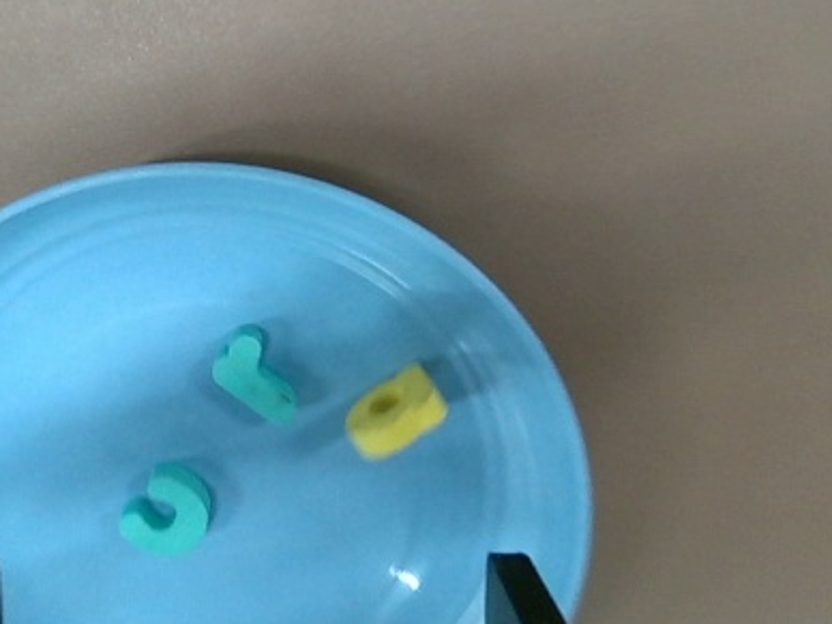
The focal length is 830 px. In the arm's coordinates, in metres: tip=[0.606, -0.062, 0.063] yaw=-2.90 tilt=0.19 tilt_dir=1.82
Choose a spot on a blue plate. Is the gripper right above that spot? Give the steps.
Blue plate: pixel (13, 397)
Going straight down, the gripper lands at: (259, 420)
Offset right in the image ≈ -0.066 m
Offset up in the image ≈ 0.008 m
Image right, in the arm's axes = (cos(yaw), sin(yaw)) = (cos(-2.90), sin(-2.90)) = (-0.971, -0.239)
Image up, in the arm's axes = (-sin(yaw), cos(yaw)) = (0.239, -0.971)
Move = offset right × image right + offset up × image up = -0.066 × (-0.971, -0.239) + 0.008 × (0.239, -0.971) = (0.066, 0.008) m
Goal = tip + move = (0.606, -0.062) + (0.066, 0.008) = (0.672, -0.054) m
Distance to move = √(0.066² + 0.008²) = 0.066 m
Lined up (within 0.02 m)? 0.066 ≥ 0.02, so no
